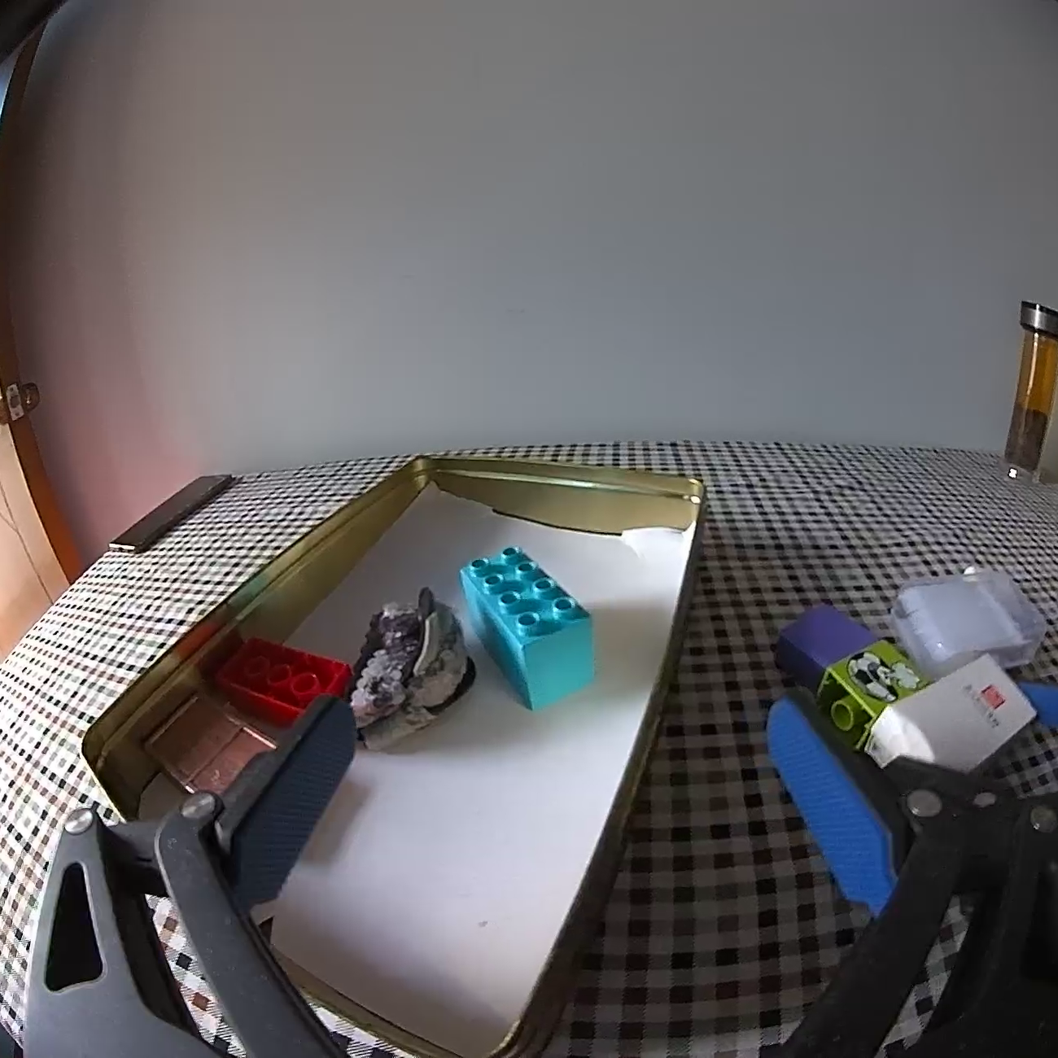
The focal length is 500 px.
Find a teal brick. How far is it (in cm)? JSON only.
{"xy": [526, 618], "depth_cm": 18.6}
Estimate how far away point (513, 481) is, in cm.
32.4
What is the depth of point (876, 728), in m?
0.140
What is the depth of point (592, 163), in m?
0.363
